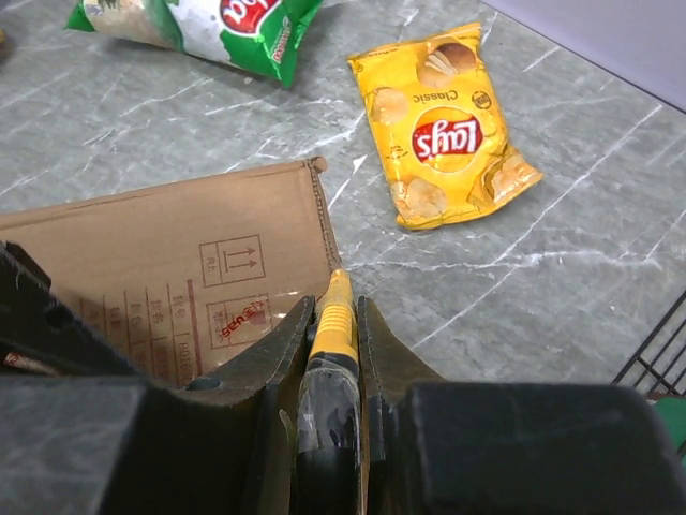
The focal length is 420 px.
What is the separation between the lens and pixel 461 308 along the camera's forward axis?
468 mm

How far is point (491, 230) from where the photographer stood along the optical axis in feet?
1.604

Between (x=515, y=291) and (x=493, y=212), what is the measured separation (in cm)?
9.4

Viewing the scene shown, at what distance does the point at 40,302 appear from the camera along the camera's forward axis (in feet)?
0.419

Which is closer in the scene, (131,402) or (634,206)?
(131,402)

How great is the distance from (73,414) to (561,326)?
1.664ft

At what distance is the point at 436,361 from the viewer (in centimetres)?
45.5

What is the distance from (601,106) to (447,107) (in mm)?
210

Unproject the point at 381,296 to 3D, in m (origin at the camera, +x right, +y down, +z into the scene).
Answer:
(0.033, 0.046, 0.469)

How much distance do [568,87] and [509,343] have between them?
0.336 meters

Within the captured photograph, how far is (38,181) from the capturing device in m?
0.491

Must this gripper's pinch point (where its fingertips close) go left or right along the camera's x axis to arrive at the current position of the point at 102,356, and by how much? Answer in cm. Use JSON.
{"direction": "left", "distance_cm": 8.6}

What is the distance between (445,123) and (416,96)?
0.048 meters

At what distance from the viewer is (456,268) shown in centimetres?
47.8

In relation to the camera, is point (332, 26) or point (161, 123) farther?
point (332, 26)

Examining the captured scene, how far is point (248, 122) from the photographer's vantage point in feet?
1.682

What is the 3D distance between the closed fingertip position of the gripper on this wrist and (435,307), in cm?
33.6

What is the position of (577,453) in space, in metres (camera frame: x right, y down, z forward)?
(0.016, 0.014, 0.030)

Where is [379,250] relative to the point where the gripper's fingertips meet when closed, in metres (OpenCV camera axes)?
(0.038, -0.024, 0.332)

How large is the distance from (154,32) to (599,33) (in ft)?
1.764

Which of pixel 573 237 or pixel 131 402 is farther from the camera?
pixel 573 237

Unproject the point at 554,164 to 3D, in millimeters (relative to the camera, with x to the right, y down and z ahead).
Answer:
(247, -110, 509)

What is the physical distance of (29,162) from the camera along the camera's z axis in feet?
1.629

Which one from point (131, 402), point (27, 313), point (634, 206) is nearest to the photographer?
point (131, 402)

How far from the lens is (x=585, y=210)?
1.630ft

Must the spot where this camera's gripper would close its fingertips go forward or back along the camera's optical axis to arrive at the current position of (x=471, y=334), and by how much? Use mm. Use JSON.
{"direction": "forward", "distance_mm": 313}

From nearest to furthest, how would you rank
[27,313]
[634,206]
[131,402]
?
1. [131,402]
2. [27,313]
3. [634,206]
